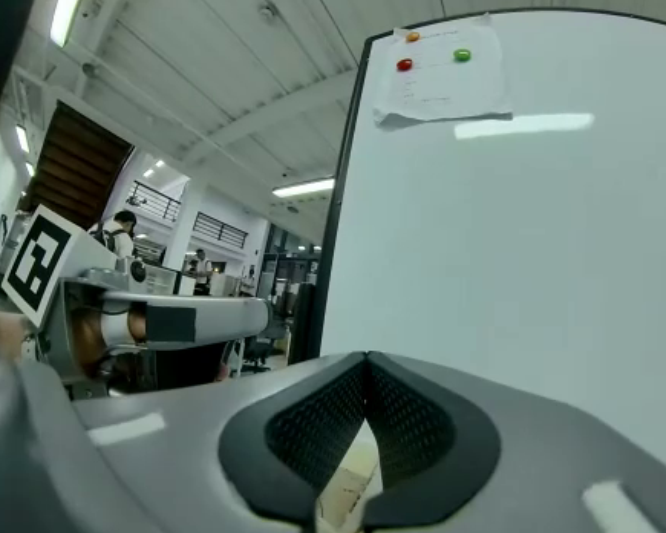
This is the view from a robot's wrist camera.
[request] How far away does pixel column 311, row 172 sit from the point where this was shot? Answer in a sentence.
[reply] Its depth is about 3010 millimeters.
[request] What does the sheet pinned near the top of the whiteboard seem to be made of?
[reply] It seems to be made of white paper.
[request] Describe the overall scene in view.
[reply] A gripper with dark textured fingertips is in front of a large whiteboard with a sheet of paper held up by colourful magnets. On the left, another grey device carries a cube with a black-and-white marker pattern. Behind it is a large, white, high-ceilinged indoor space with people, equipment and an upper level with railings.
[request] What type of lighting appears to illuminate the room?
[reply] Bright overhead strip lights
